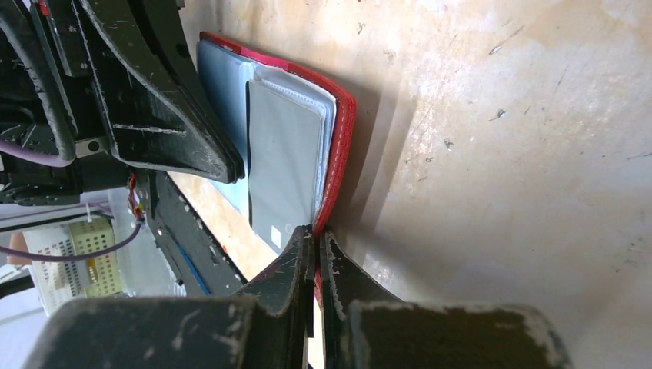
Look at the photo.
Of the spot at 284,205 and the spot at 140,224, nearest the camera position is the spot at 284,205.
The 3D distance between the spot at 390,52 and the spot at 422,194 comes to 51 mm.
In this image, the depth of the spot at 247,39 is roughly 185 mm.
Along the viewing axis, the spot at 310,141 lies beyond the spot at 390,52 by 21 mm.
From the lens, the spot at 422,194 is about 115 mm away.
